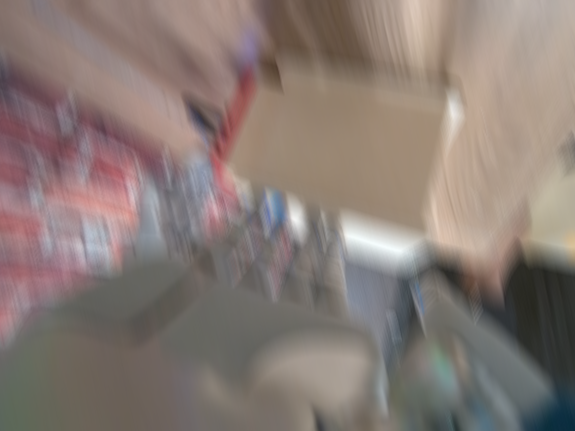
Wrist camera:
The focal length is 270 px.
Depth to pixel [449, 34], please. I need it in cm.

Approx. 15.4 cm.

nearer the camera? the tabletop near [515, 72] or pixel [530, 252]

The tabletop near [515, 72].

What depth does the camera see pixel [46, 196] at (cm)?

Approx. 55.8 cm.

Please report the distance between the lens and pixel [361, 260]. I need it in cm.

Approx. 205.4 cm.

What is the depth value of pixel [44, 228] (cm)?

Approx. 56.2 cm.

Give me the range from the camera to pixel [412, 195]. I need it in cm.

Approx. 17.1 cm.

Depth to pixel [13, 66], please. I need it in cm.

Approx. 50.9 cm.

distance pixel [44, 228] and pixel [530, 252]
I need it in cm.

Approx. 236.0 cm.

